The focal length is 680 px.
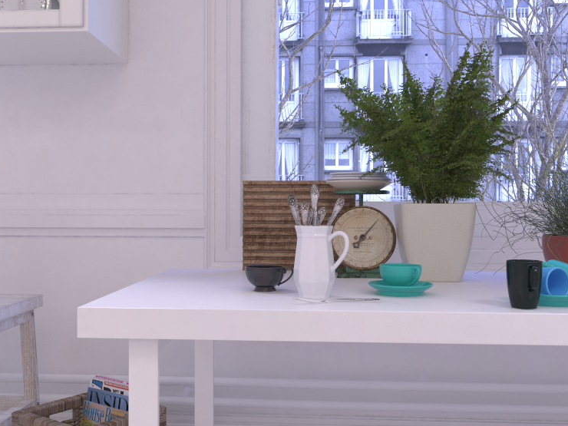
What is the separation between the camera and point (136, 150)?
2113mm

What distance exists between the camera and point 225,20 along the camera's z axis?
2.10m

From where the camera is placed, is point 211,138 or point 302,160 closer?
point 211,138

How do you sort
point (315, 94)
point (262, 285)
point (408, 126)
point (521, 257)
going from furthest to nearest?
point (315, 94)
point (521, 257)
point (408, 126)
point (262, 285)

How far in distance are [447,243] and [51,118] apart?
1.31 metres

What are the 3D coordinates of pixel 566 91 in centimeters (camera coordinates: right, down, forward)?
(149, -64, 364)

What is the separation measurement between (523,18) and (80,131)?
14.1 feet

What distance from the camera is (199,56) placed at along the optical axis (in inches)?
82.9

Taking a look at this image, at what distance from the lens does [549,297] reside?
3.69ft

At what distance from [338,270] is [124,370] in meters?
0.82

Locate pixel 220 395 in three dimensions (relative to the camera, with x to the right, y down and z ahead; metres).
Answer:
(-0.20, 0.57, 2.11)

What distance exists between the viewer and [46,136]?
6.97ft

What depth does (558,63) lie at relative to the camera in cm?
535

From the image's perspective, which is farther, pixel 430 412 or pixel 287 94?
pixel 287 94

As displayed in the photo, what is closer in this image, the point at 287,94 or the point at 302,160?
the point at 287,94

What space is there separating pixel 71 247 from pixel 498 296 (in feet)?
4.48

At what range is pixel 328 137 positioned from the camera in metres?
5.42

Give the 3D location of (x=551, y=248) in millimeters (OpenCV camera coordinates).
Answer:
(549, 73, 1417)

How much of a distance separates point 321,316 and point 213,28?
1.28m

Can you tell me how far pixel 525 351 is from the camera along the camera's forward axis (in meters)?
2.07

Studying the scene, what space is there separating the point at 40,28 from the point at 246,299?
100 cm

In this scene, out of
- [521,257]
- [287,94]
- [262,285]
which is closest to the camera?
[262,285]

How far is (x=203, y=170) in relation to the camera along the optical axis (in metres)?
2.11
